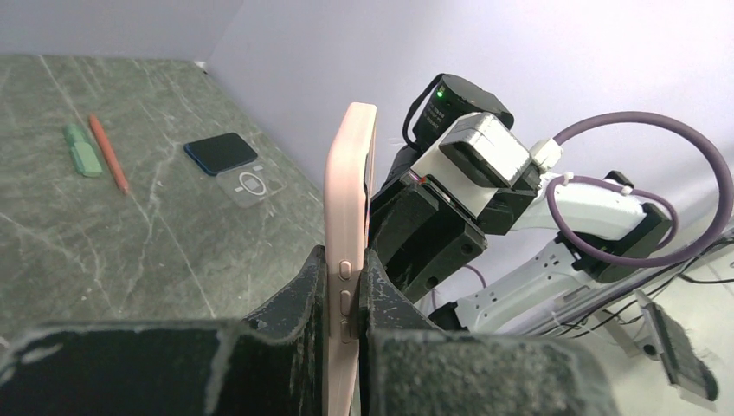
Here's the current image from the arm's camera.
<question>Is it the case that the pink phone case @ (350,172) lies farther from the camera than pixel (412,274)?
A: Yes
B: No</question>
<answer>B</answer>
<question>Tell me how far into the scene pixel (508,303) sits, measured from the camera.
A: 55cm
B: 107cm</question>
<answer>A</answer>
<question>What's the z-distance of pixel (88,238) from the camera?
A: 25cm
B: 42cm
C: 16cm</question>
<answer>B</answer>
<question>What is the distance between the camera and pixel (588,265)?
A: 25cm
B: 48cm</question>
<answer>B</answer>
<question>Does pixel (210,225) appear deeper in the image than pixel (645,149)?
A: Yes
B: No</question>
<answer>B</answer>
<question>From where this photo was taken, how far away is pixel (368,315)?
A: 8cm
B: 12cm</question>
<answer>A</answer>
